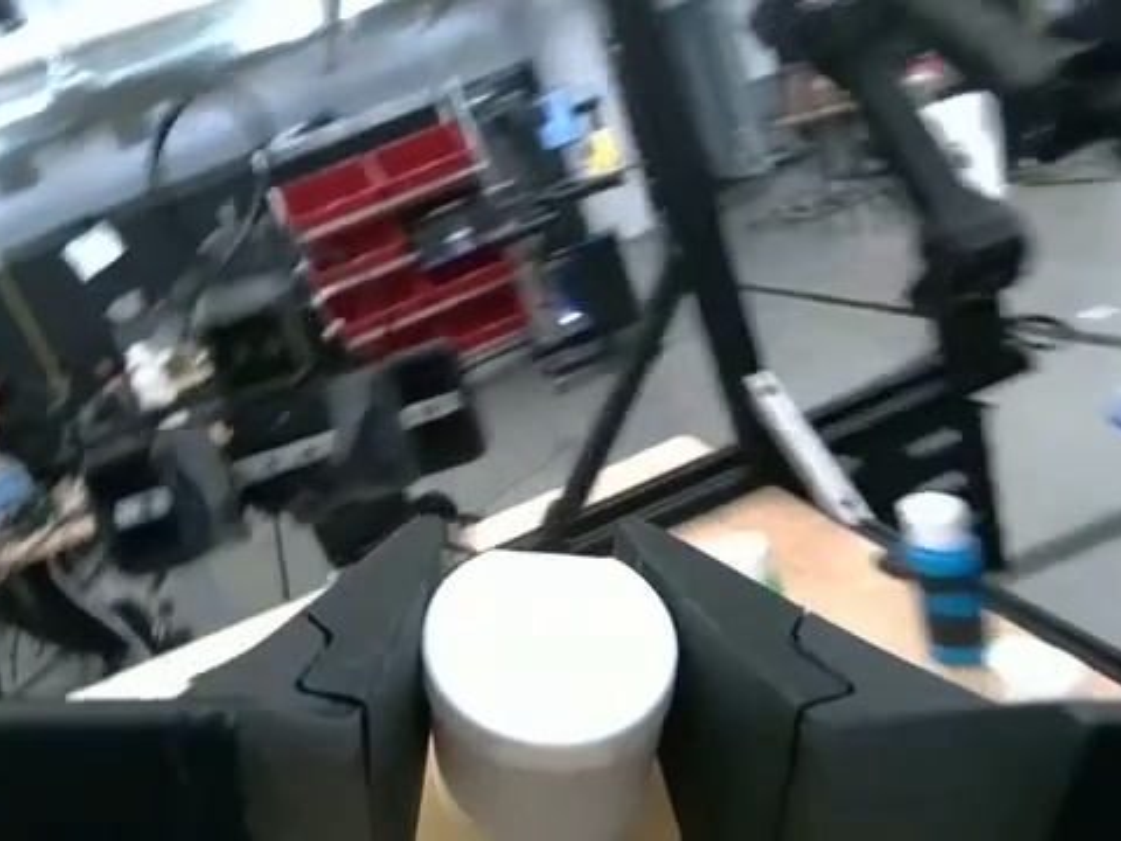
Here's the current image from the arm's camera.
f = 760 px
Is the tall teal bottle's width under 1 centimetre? no
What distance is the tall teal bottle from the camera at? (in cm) Estimated at 40.8 centimetres.
